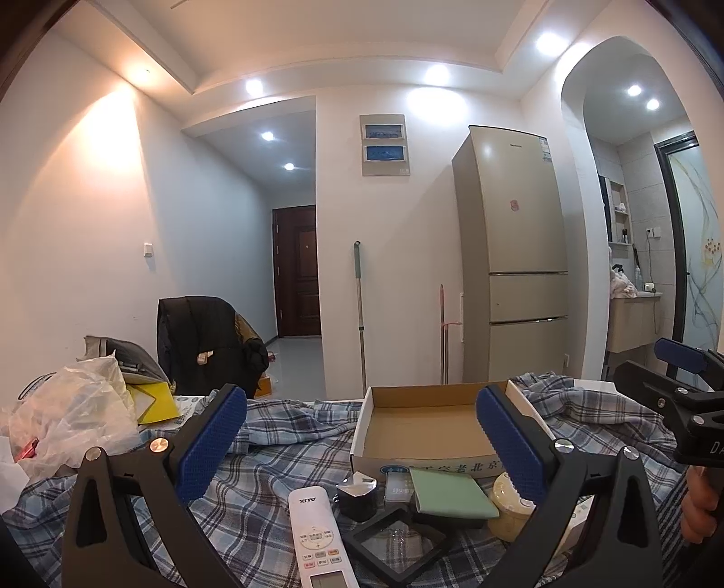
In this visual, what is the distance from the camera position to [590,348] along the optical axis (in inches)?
52.45

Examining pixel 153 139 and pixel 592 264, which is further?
pixel 153 139

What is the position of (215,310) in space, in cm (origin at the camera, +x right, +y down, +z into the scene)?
(-79.8, 2.7, 136.7)

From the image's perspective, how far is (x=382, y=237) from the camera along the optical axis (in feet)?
5.721

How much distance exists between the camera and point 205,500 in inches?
8.29

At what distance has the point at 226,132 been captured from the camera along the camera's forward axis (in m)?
2.084

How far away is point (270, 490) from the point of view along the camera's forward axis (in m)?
0.237

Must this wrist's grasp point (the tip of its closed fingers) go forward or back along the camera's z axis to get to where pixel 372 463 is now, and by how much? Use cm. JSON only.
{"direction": "forward", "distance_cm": 13.3}

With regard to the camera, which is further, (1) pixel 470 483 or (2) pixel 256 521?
(1) pixel 470 483

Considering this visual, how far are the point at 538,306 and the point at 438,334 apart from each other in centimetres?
69.4

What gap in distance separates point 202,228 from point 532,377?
278.3cm

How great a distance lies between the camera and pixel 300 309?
441.3cm

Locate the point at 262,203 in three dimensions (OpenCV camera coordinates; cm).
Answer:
(-153.1, -156.5, 388.7)

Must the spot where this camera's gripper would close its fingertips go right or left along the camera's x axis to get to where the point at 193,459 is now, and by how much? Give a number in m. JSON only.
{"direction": "left", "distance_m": 0.049}

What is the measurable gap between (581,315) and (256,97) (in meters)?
2.839

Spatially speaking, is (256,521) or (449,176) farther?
(449,176)

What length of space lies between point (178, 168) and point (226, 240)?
1.134 metres

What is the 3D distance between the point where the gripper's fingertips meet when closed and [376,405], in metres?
0.340

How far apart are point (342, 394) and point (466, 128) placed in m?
2.114

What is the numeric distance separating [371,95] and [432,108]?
18.27 inches

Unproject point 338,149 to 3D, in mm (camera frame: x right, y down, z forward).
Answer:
(-159, -1076, 1700)

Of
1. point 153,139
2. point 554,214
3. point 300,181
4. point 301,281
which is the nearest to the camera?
point 554,214

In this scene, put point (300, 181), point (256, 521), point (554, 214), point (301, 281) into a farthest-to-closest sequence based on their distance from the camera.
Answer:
point (301, 281), point (300, 181), point (554, 214), point (256, 521)

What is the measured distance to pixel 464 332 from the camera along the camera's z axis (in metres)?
1.729

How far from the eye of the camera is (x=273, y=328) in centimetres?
430.3

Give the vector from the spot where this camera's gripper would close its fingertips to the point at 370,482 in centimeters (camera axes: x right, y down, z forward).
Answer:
(0.9, 13.1, 9.2)

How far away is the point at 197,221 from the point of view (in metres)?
2.215
